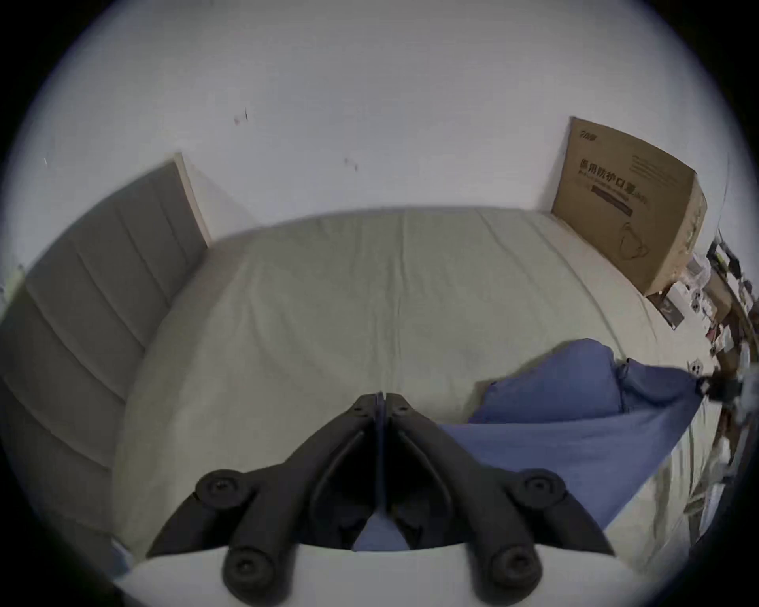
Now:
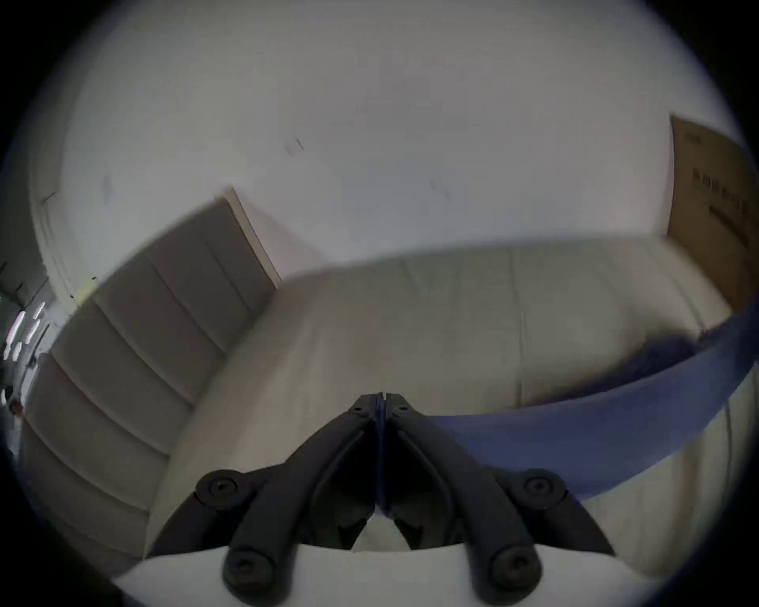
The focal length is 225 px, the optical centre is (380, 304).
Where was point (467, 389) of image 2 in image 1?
[362, 281]
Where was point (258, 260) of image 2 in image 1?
[195, 220]
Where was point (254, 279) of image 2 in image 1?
[192, 235]
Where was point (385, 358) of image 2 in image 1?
[306, 271]
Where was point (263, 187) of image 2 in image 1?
[210, 155]
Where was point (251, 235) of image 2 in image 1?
[192, 197]
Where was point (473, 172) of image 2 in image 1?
[378, 155]
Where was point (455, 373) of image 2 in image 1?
[354, 274]
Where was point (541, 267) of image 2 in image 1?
[421, 222]
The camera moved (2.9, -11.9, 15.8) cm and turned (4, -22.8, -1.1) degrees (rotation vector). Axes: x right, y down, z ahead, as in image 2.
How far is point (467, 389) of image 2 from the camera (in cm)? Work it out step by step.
In image 1: (362, 281)
Lens distortion: too large to triangulate
Depth ≈ 25.4 cm
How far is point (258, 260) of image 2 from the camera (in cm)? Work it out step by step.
In image 1: (195, 220)
Lens distortion: too large to triangulate
Depth ≈ 65.6 cm
